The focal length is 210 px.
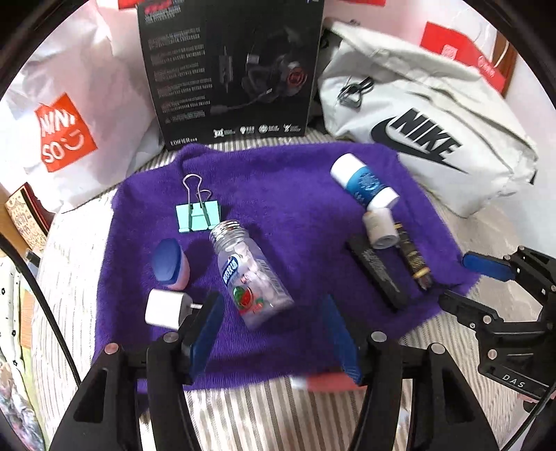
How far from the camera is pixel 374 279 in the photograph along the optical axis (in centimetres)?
17.0

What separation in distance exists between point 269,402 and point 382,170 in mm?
273

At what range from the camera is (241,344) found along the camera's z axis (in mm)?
143

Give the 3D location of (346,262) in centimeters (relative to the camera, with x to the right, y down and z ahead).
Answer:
(6.4, 2.0, 18.3)

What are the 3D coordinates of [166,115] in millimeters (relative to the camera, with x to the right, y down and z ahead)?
(-141, -162, 215)

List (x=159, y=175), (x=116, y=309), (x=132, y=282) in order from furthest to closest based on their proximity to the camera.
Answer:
(x=159, y=175) → (x=132, y=282) → (x=116, y=309)

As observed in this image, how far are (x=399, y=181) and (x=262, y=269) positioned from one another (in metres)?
0.200

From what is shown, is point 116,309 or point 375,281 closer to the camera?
point 116,309

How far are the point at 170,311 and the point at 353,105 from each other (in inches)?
12.09

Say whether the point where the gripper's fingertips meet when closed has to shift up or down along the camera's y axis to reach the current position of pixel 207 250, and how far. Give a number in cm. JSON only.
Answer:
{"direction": "up", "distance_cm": 2.6}

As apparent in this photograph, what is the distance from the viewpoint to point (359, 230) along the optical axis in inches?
7.91

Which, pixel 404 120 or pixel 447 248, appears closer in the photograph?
pixel 447 248

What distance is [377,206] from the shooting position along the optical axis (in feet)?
0.628

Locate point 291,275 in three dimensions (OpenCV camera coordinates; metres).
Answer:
(0.014, 0.029, 0.175)

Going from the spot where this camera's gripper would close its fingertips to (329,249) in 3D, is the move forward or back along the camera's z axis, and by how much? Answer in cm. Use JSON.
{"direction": "forward", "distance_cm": 5.9}

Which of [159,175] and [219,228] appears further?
[159,175]

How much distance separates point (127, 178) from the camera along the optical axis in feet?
0.611

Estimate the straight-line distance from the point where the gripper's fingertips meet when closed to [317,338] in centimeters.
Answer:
5.4

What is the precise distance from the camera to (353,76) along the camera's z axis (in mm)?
213

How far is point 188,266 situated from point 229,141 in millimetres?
199

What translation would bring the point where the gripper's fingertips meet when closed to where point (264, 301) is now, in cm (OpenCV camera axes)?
(-0.6, 0.3, -0.2)

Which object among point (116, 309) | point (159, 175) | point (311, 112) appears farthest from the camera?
point (311, 112)

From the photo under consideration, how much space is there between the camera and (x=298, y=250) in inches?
7.35

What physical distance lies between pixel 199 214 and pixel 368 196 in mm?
164

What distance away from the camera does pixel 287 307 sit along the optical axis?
13.2 centimetres

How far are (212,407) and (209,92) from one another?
0.321 meters

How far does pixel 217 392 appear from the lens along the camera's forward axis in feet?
0.413
